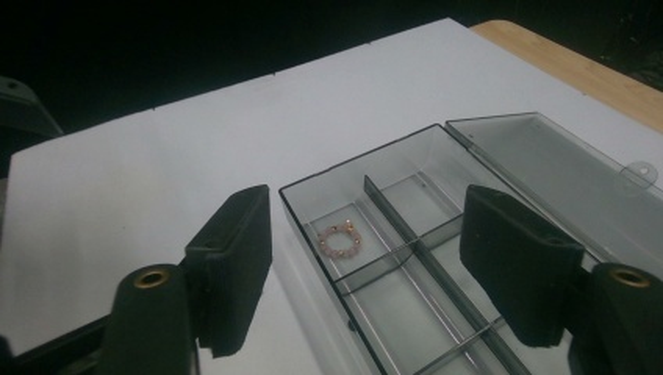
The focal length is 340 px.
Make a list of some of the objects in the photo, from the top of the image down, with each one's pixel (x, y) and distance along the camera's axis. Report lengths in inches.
1. pink beaded bracelet: [347, 227], 9.6 in
2. clear plastic compartment box: [380, 227], 9.5 in

